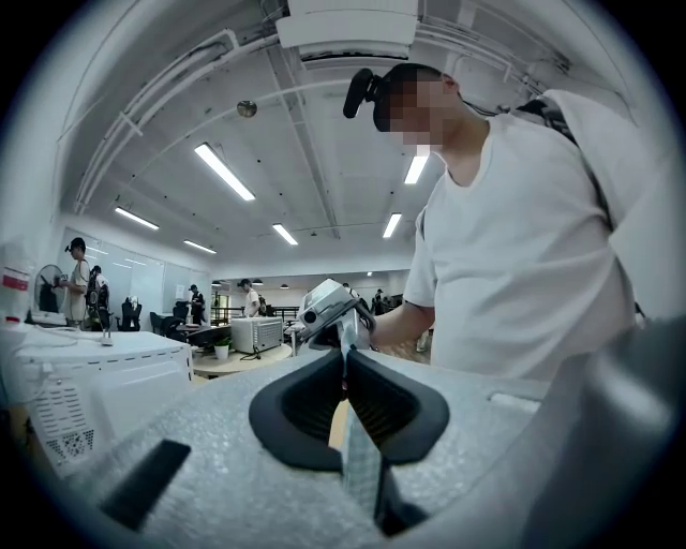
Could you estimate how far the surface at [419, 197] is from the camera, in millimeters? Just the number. 3480
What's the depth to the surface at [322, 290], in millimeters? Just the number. 282
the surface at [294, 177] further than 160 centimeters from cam Yes
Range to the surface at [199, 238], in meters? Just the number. 4.645
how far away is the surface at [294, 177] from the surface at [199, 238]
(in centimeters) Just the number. 454.1
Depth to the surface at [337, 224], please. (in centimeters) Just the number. 473.7
